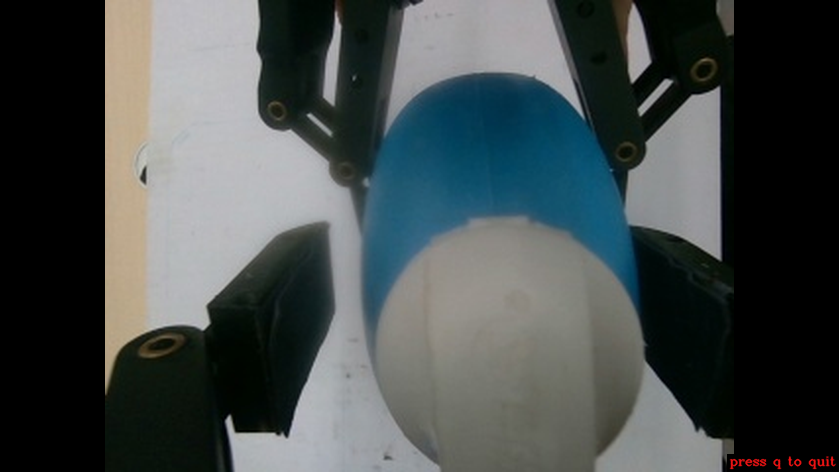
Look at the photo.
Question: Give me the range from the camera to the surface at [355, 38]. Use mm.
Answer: 81 mm

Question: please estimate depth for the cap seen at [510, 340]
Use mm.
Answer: 44 mm

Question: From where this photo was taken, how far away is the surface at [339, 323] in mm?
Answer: 370 mm

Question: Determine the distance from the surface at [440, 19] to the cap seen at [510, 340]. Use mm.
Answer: 369 mm

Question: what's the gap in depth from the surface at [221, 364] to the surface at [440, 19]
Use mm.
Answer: 271 mm

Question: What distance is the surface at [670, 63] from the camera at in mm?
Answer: 78 mm

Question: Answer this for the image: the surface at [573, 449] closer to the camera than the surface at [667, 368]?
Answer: Yes

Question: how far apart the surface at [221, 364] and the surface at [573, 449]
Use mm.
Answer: 70 mm

